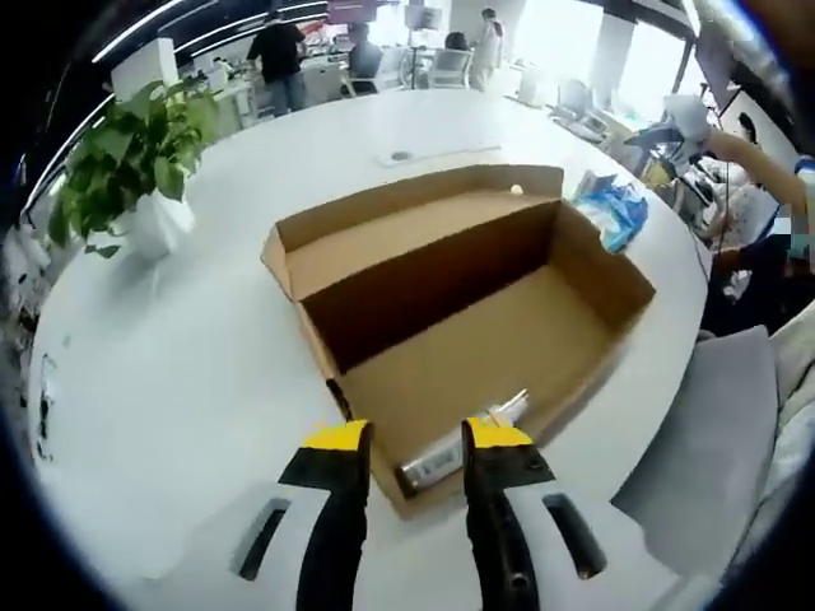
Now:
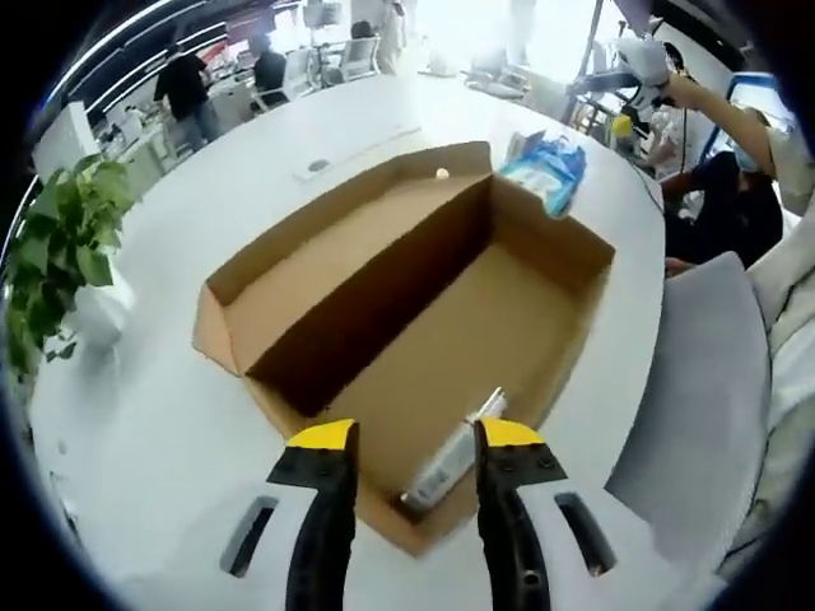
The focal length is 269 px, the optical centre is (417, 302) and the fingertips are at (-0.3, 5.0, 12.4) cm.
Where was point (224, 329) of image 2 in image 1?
[284, 266]
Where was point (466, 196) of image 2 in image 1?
[535, 213]
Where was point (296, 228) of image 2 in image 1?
[372, 201]
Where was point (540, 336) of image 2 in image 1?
[572, 354]
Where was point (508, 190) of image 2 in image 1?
[573, 218]
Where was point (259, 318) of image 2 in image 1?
[315, 267]
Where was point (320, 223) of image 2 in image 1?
[396, 204]
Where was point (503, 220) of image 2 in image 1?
[562, 244]
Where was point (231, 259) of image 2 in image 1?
[306, 210]
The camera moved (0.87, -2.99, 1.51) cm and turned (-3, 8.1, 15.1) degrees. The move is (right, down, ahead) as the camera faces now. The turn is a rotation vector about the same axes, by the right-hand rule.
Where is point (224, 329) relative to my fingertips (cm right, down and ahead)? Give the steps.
Match in image 1: (284, 266)
Lens distortion: too large to triangulate
Depth ≈ 18.8 cm
Right of the camera ≈ -16.6 cm
Down from the camera ≈ 2.3 cm
Offset = (right, down, depth) - fingertips = (-16.6, 2.3, 18.8) - (-0.3, 5.0, 12.4) = (-16.3, -2.7, 6.4) cm
Would the fingertips close on that exact spot? no
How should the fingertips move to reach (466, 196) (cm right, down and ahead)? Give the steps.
Match in image 1: (535, 213)
Lens distortion: too large to triangulate
Depth ≈ 24.0 cm
Right of the camera ≈ 4.7 cm
Down from the camera ≈ -10.1 cm
Offset = (right, down, depth) - fingertips = (4.7, -10.1, 24.0) - (-0.3, 5.0, 12.4) = (5.0, -15.1, 11.6) cm
Would the fingertips close on that exact spot? no
